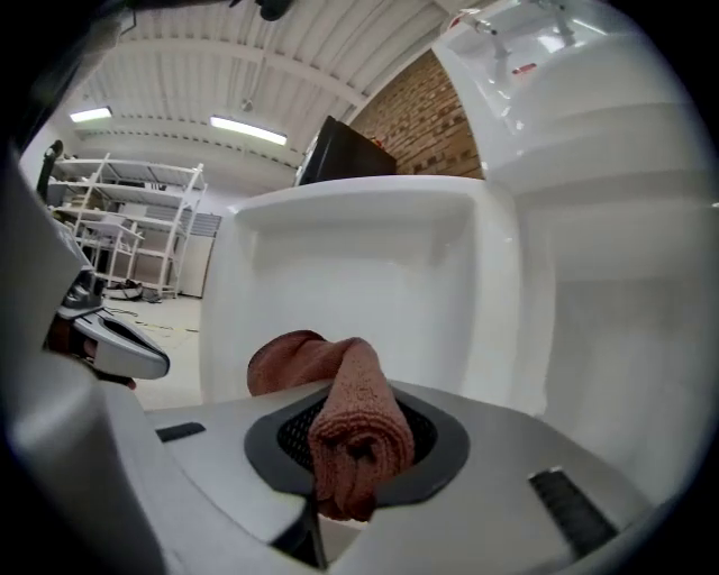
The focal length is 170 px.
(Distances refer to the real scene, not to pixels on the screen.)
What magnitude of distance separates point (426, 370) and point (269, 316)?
164 mm

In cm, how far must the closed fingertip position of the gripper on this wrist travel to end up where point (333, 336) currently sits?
4.9

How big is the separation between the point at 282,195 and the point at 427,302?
164 millimetres

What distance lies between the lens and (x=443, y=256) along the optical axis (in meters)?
0.13

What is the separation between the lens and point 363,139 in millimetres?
670

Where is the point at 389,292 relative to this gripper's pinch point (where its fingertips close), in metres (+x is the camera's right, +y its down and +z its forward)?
(0.032, -0.047, 0.039)

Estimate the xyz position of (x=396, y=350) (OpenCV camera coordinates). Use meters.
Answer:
(0.030, 0.054, 0.135)

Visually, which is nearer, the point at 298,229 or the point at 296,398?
the point at 296,398

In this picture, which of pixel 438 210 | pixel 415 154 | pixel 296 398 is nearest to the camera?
pixel 296 398

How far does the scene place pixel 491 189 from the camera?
0.323ft

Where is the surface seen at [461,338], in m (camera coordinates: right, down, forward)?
(0.069, 0.036, 0.104)

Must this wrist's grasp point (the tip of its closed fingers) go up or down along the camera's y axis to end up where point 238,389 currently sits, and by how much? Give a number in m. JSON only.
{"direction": "down", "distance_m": 0.075}

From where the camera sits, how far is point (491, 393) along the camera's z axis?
8.0 centimetres

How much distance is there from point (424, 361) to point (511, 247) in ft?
0.35

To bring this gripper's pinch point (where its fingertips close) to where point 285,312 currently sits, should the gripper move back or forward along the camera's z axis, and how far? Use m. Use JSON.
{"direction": "forward", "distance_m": 0.061}

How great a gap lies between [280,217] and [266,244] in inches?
1.68

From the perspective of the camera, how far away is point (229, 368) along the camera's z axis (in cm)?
16.4

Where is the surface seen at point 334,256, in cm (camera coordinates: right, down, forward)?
(-2.6, -2.9, 16.4)

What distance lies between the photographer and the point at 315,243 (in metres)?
0.17

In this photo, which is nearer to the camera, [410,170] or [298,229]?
[298,229]

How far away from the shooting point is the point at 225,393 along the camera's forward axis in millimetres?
156

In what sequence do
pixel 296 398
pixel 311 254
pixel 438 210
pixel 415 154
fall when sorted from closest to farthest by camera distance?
pixel 296 398, pixel 438 210, pixel 311 254, pixel 415 154

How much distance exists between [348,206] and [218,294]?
0.17 metres

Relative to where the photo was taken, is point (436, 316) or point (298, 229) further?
point (298, 229)

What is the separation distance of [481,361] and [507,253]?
7.2cm

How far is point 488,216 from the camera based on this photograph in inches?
3.88

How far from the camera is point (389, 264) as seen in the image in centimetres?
14.9
